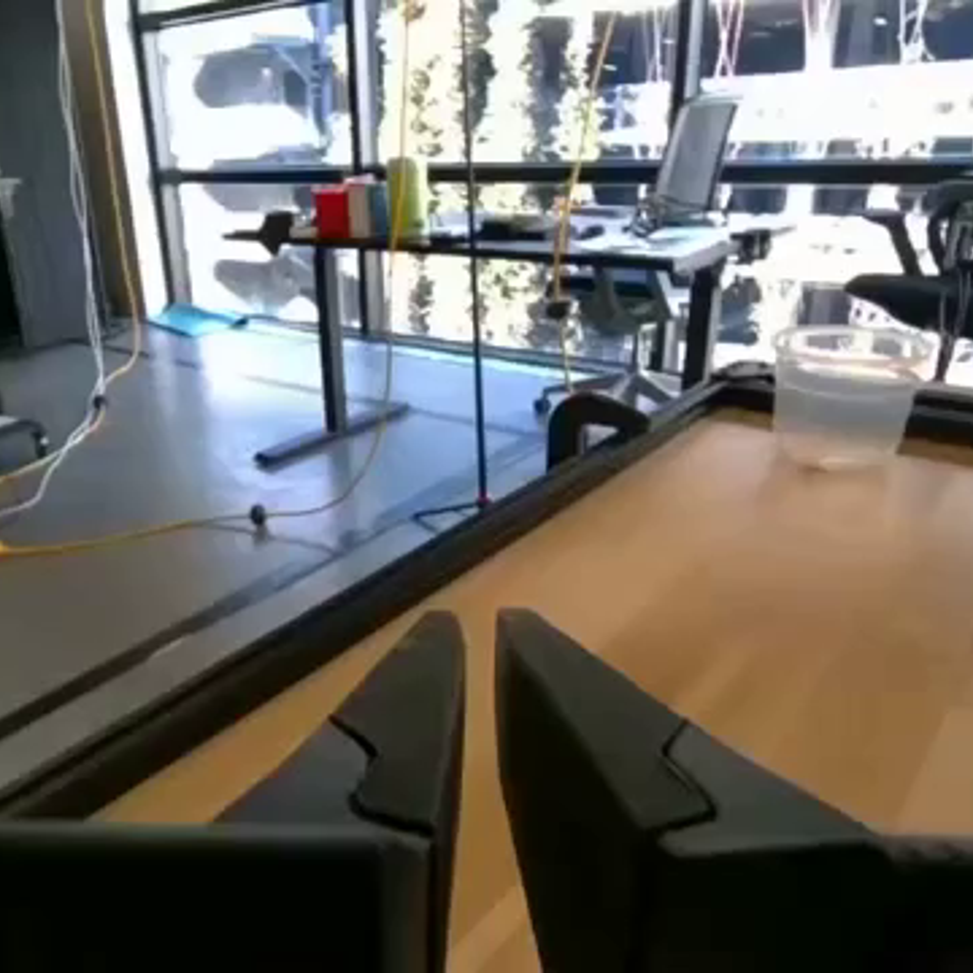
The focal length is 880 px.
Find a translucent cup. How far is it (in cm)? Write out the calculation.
Position in the image: (847, 368)
Edge pixels: (851, 467), (855, 329)
Apparent span = sqrt((855 - 851)**2 + (467 - 329)**2) = 138 px
Real span ~ 10.2 cm
Depth = focal length * real span / apparent span = 880 * 10.2 / 138 = 65.0 cm
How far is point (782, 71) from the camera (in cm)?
270.8
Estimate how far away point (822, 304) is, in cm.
280.9
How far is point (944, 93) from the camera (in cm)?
247.0
